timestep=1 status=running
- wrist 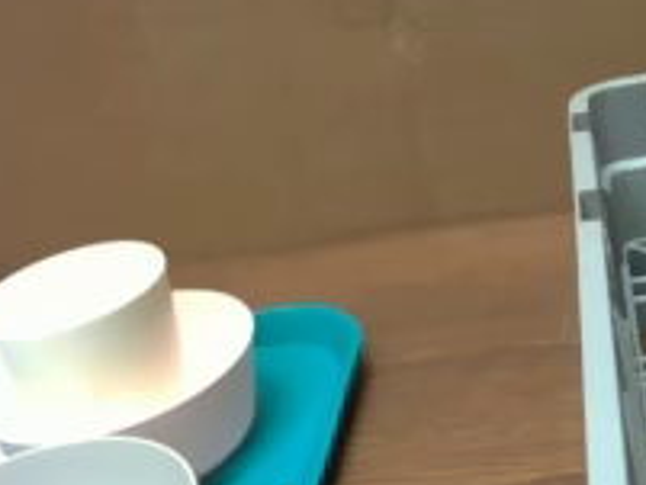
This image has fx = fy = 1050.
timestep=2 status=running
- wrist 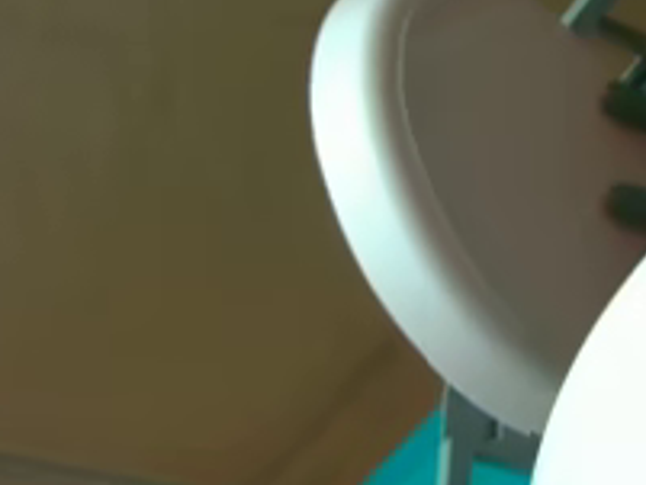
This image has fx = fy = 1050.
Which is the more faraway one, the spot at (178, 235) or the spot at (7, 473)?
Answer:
The more distant is the spot at (7, 473).
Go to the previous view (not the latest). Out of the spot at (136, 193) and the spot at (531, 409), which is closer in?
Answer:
The spot at (531, 409) is closer.
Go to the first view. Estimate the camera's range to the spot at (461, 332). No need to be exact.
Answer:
About 52 cm from the camera.
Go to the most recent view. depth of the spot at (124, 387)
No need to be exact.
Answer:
98 cm from the camera.
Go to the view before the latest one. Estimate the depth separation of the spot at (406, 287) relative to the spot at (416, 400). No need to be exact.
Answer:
11 cm behind.
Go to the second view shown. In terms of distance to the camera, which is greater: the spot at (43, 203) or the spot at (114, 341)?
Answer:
Probably the spot at (114, 341).
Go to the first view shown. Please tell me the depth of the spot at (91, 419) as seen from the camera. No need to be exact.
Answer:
Estimated at 43 cm.
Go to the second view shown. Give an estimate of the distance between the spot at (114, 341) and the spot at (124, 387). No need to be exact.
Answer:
roughly 8 cm
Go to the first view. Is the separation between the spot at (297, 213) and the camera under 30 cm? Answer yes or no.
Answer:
no
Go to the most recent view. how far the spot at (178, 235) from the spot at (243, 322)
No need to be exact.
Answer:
They're about 11 cm apart.
